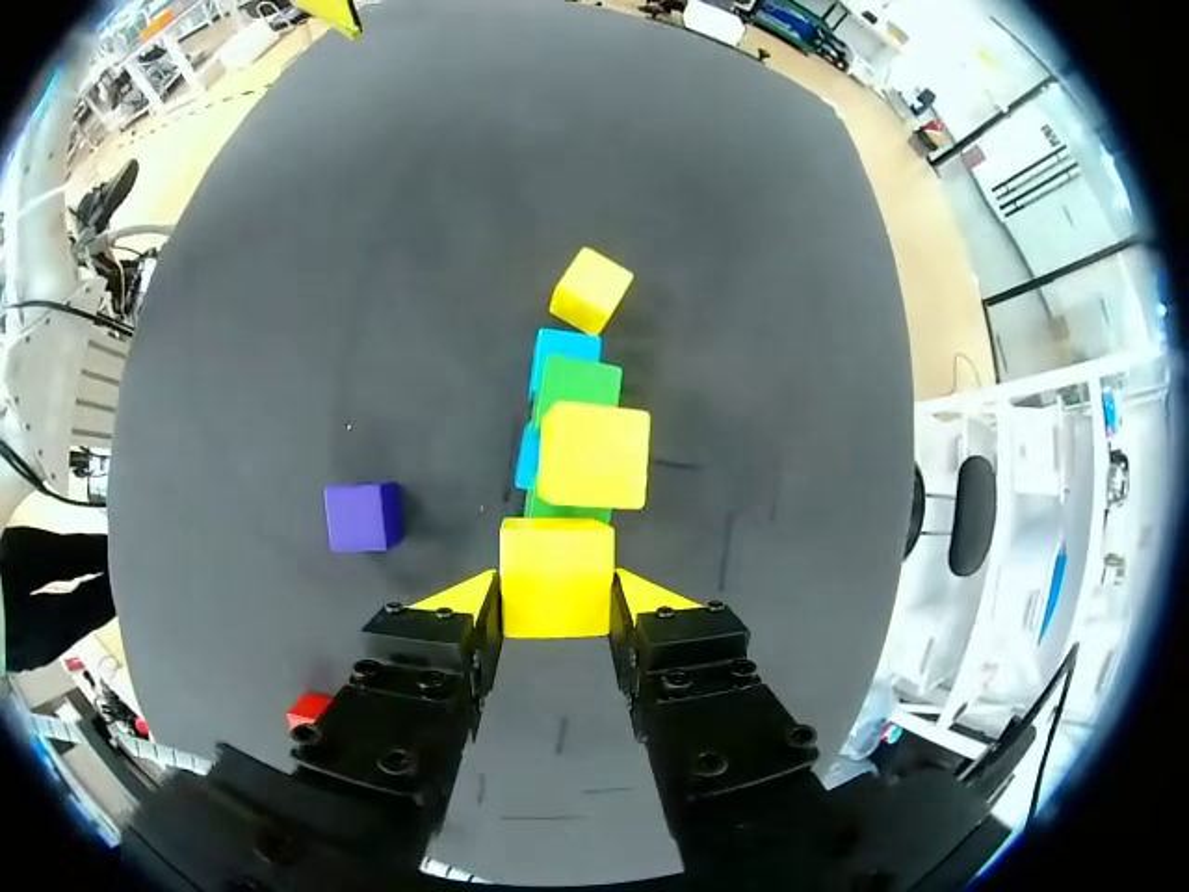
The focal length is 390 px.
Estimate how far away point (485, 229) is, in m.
0.207
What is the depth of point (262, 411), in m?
0.176
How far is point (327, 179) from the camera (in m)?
0.193
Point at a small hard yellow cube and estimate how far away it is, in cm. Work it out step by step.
Position in the image: (554, 558)
Endpoints: (500, 578), (612, 578)
Apparent size = 612 − 500 = 112 px
Actual size ≈ 3.0 cm
Depth = focal length × actual size / apparent size = 390 × 3.0 / 112 = 10.4 cm
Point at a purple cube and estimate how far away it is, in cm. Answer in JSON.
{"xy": [365, 521], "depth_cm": 15.4}
